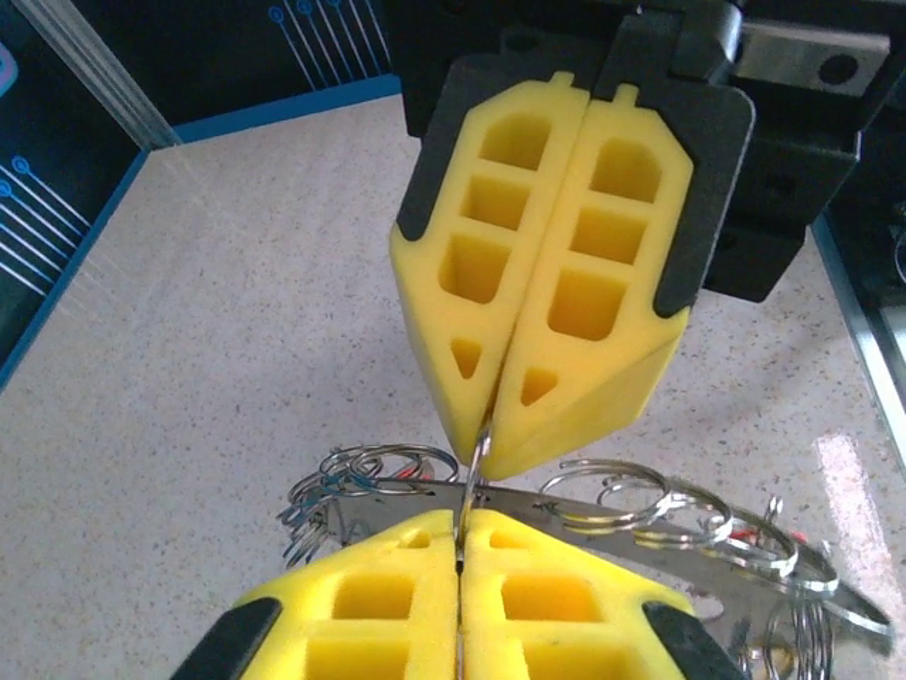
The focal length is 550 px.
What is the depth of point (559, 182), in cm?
9.0
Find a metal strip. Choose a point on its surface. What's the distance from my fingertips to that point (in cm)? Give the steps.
Where the fingertips would meet: pixel (460, 541), depth: about 9.3 cm
Metal strip: pixel (108, 92), depth: about 69.9 cm
Ahead = object depth - fingertip depth = 69.9 - 9.3 = 60.6 cm
Right of the fingertips: about -44.3 cm
Down from the fingertips: about -35.0 cm
Straight-line distance = sqrt(ahead^2 + right^2 + down^2) = sqrt(60.6^2 + (-44.3)^2 + (-35.0)^2) = 82.8 cm
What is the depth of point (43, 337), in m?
0.556
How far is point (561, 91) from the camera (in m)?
0.094
